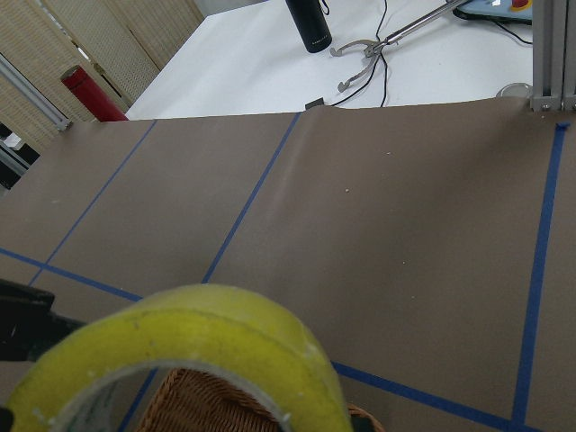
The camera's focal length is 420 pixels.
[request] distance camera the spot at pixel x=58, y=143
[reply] roughly 115.0 cm
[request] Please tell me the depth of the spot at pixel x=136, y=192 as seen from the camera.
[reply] roughly 81.8 cm
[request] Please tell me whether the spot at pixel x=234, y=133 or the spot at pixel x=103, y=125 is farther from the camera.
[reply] the spot at pixel x=103, y=125
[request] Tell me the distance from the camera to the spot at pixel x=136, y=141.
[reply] roughly 95.3 cm
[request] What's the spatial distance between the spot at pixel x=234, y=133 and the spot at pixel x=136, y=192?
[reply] roughly 22.7 cm
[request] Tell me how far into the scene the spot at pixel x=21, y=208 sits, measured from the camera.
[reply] roughly 100.5 cm
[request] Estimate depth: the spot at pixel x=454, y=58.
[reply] roughly 81.5 cm
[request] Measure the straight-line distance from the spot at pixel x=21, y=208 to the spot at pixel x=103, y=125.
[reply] roughly 28.6 cm
